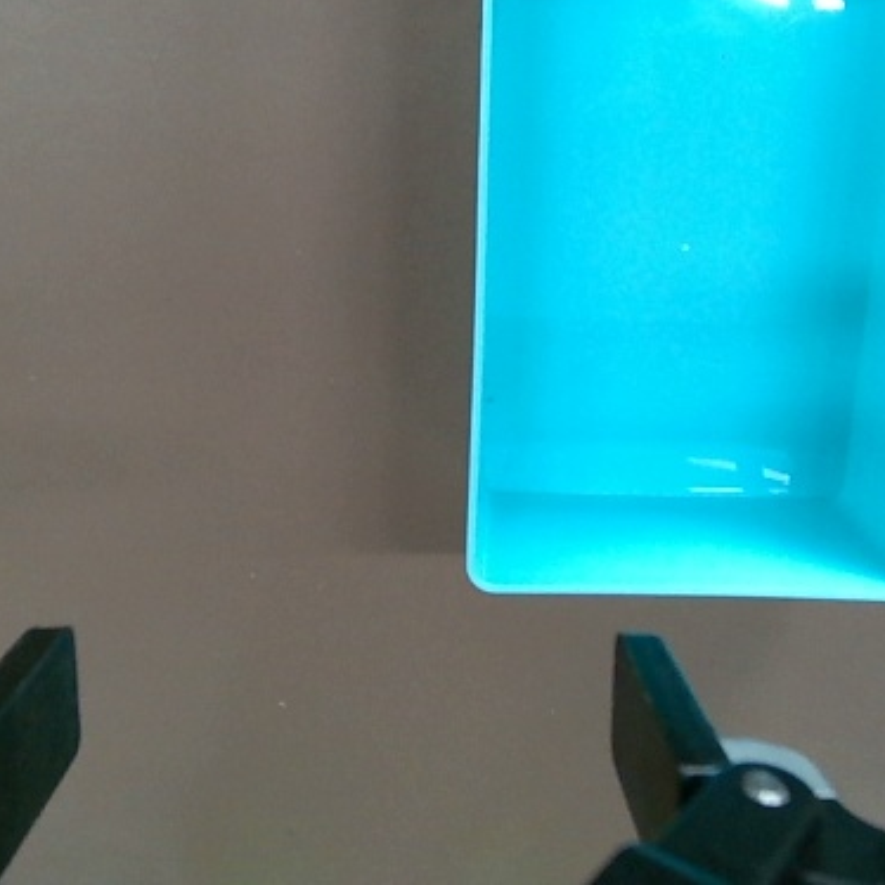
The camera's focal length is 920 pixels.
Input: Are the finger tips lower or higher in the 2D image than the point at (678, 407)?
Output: Lower
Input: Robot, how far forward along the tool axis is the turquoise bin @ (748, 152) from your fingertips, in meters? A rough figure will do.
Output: 0.36m
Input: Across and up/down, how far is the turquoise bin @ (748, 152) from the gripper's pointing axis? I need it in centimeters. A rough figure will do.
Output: Right by 20cm / up by 11cm
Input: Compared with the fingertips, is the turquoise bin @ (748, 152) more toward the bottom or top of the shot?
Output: Top
